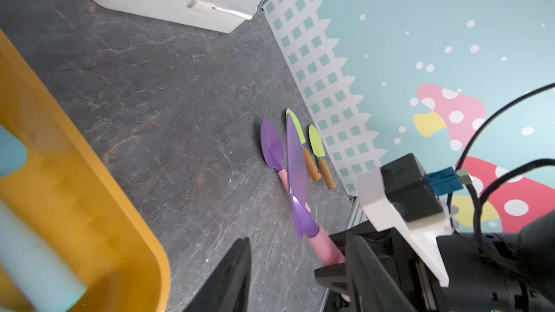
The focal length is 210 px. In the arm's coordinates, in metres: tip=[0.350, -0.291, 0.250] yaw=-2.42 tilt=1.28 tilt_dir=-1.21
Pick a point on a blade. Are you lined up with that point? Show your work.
Blade: at (272, 146)
Where the gripper would land if lowered vertically: (125, 279)
Offset right in the image ~ 0.188 m
Offset up in the image ~ 0.242 m
Image right, in the arm's axes = (cos(yaw), sin(yaw)) = (cos(-2.42), sin(-2.42)) = (-0.751, -0.661)
Image up, in the arm's axes = (-sin(yaw), cos(yaw)) = (0.661, -0.751)
Move = offset right * image right + offset up * image up = 0.188 * (-0.751, -0.661) + 0.242 * (0.661, -0.751) = (0.019, -0.306) m
Goal = tip + move = (0.350, -0.291) + (0.019, -0.306) = (0.369, -0.597) m
Distance to move = sqrt(0.019**2 + (-0.306)**2) = 0.307 m
Lined up (within 0.02 m)? 0.307 >= 0.02, so no
